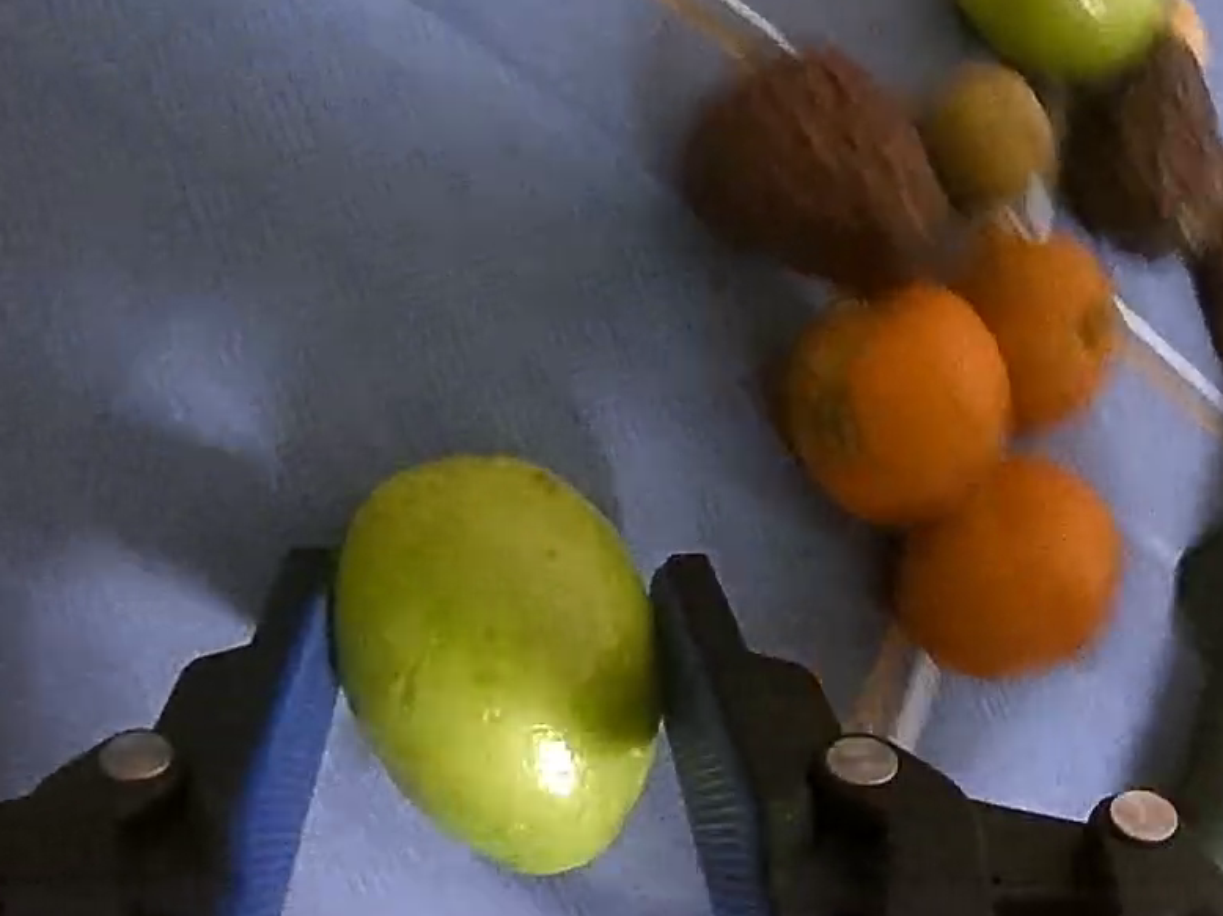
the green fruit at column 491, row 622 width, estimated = 1.3 inches
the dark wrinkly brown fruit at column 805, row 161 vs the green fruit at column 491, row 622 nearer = the green fruit
